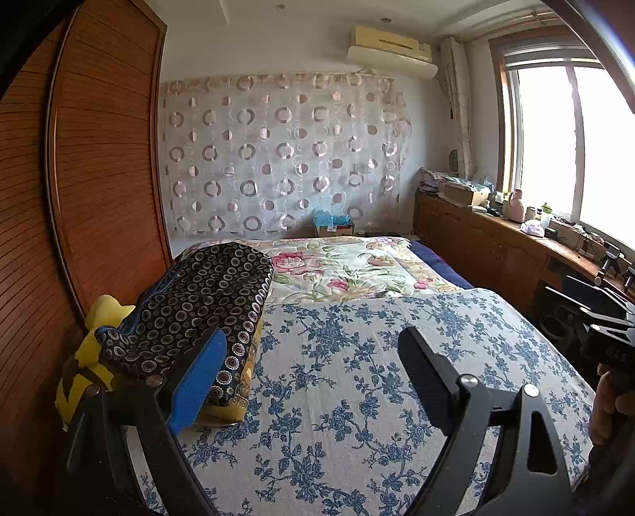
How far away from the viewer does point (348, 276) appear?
1.061 metres

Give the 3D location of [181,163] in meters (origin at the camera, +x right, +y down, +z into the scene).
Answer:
(-1.042, -0.837, 1.669)

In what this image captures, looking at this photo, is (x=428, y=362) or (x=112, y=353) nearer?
(x=428, y=362)

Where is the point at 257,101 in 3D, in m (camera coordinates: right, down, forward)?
(-0.416, -1.285, 1.569)

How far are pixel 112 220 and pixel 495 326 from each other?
3.606 feet

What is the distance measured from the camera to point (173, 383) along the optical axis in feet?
0.219

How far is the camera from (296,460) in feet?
0.567

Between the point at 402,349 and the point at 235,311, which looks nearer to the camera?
the point at 402,349

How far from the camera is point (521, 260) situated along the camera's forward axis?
1.019m

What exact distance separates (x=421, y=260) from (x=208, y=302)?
3.853 feet

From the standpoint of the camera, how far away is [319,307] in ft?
1.334

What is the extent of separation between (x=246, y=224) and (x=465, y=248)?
5.590 feet

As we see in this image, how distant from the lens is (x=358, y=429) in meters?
0.205

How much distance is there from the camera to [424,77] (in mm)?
1527

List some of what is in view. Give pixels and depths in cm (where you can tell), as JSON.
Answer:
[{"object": "slatted wooden wardrobe", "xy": [99, 179]}, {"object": "wooden counter", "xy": [497, 245], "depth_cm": 120.4}, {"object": "rose-patterned quilt", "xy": [337, 265], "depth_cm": 116.2}, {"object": "blue-flowered sheet", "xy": [356, 397], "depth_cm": 24.3}]

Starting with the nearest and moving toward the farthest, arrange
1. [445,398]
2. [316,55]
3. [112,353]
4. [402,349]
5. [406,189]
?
1. [445,398]
2. [402,349]
3. [112,353]
4. [316,55]
5. [406,189]

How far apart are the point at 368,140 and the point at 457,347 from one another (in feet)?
6.280

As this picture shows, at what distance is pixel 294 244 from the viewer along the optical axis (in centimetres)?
139.0
